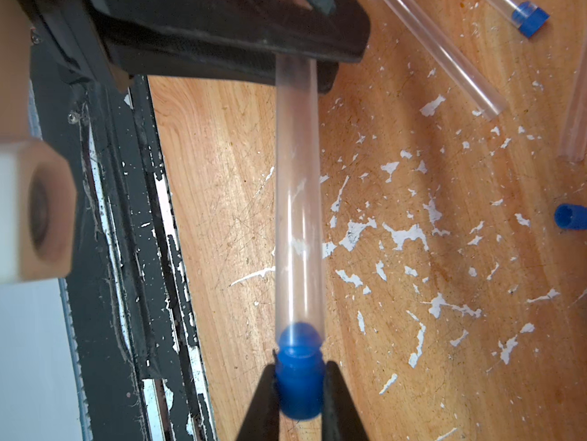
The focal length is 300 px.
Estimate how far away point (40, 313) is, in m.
0.284
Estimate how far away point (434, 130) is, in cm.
23.2
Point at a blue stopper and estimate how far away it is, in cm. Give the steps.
Location: (300, 386)
Edge pixels: (275, 371), (325, 371)
Size in the image = 325 − 275 = 50 px
Real size ≈ 1.4 cm
Distance from the camera = focal length × real size / size in the image = 300 × 1.4 / 50 = 8.4 cm
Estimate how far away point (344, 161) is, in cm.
24.2
